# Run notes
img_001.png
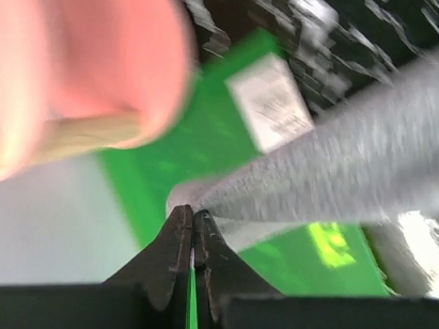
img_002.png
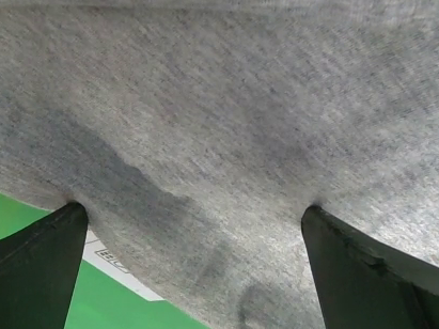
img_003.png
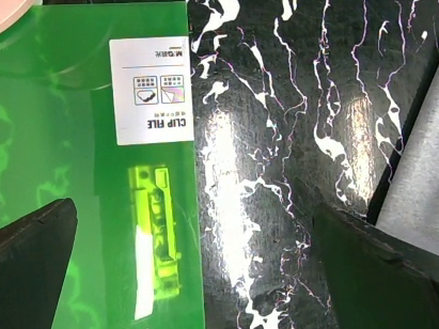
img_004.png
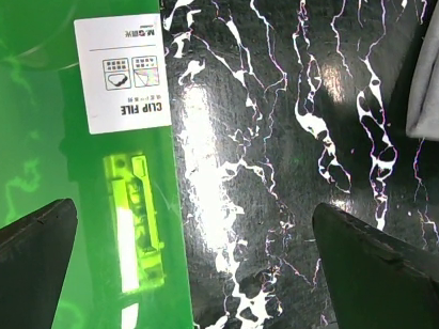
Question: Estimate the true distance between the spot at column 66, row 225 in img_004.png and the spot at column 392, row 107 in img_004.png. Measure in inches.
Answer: 11.4 inches

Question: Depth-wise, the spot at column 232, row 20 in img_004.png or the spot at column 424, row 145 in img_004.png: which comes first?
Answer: the spot at column 232, row 20 in img_004.png

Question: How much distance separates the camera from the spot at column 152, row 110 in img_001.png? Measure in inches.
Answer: 15.6 inches

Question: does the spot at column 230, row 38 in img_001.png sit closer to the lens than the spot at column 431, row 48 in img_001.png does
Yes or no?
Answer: no

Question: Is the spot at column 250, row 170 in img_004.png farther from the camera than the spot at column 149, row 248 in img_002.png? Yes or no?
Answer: yes

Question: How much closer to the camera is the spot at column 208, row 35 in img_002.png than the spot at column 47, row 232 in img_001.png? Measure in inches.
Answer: 11.3 inches

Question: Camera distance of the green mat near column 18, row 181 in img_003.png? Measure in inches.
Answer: 10.6 inches

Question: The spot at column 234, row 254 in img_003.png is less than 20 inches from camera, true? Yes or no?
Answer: yes

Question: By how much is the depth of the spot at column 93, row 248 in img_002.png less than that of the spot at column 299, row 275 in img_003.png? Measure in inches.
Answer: 6.4 inches

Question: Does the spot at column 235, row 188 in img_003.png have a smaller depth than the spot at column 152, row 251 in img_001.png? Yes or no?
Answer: no

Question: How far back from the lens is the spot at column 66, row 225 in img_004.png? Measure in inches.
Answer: 5.5 inches

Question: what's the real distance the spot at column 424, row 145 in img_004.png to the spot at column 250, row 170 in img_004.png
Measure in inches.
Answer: 6.4 inches

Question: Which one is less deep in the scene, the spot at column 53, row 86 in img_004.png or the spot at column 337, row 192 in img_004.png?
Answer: the spot at column 53, row 86 in img_004.png

